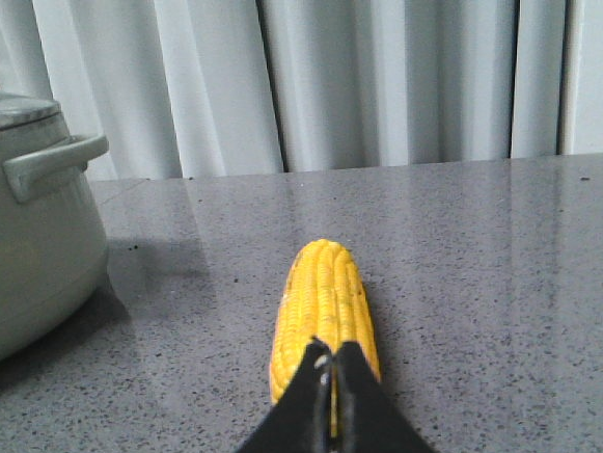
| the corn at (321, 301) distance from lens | 25.1 centimeters |
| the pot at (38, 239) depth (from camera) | 31.0 centimeters |
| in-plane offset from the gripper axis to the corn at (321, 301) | 0.5 centimeters to the left, 4.6 centimeters down |
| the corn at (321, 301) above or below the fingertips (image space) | above |
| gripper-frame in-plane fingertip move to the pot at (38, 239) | 17.6 centimeters to the left, 3.8 centimeters down |
